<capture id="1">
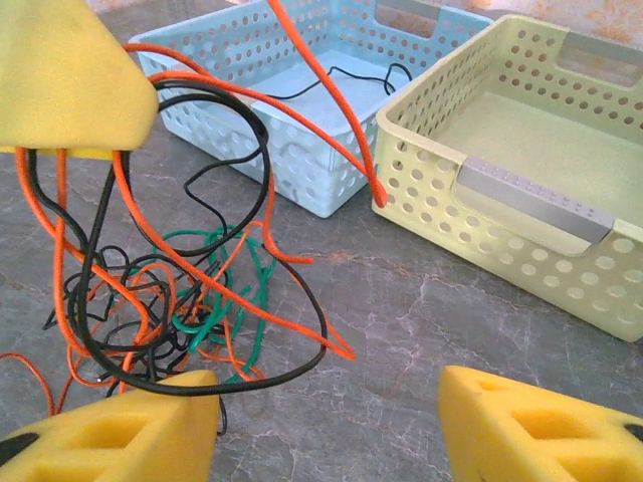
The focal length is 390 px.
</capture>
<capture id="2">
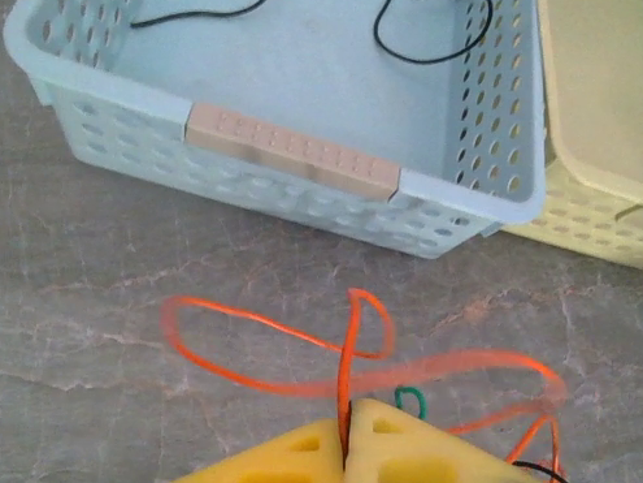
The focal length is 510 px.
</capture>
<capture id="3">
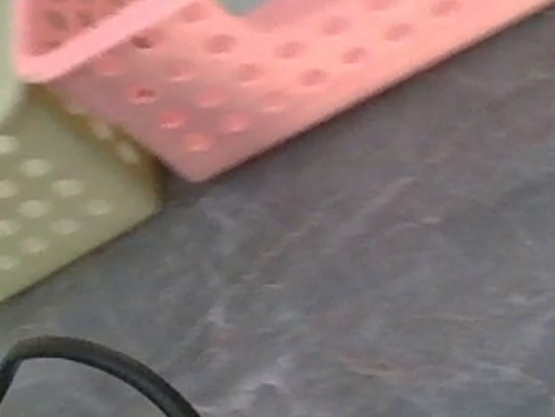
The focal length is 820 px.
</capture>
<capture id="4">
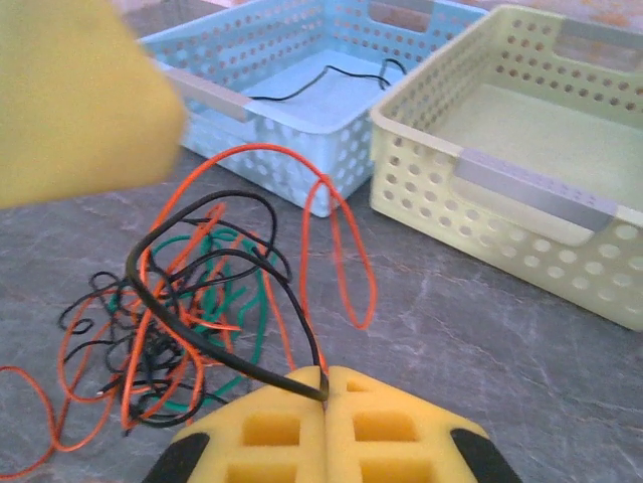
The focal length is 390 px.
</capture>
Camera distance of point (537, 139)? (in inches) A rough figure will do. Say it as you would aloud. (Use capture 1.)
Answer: fifteen inches
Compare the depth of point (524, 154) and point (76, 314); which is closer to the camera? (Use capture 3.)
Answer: point (524, 154)
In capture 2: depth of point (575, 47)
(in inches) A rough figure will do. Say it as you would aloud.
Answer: fifteen inches
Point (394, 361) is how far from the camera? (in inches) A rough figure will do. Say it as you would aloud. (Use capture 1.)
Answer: nine inches
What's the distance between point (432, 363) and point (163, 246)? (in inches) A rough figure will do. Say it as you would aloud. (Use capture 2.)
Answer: six inches
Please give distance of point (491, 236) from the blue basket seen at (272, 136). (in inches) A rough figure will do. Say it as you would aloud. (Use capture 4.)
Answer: six inches
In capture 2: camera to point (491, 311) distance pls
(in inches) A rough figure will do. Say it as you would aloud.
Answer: eleven inches
